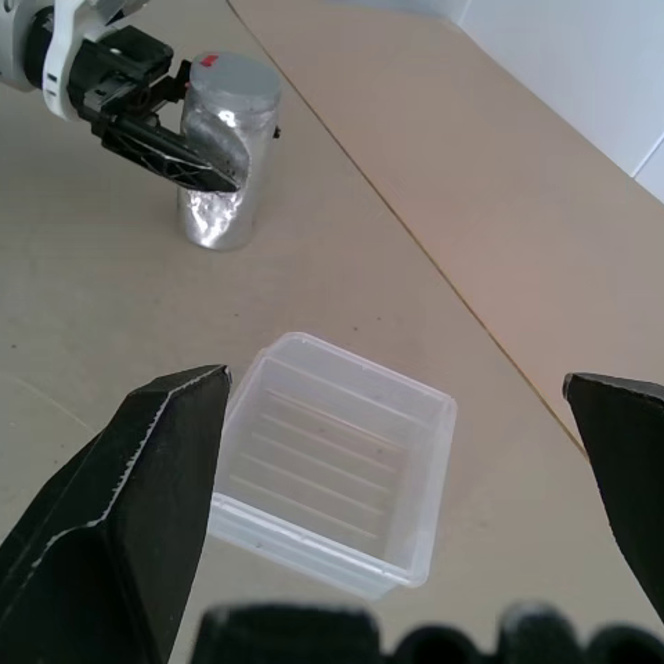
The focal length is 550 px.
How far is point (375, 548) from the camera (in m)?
0.264
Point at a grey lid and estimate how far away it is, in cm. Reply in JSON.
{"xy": [231, 82], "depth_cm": 30.6}
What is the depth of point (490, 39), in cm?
80.2
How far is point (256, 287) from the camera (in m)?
0.360
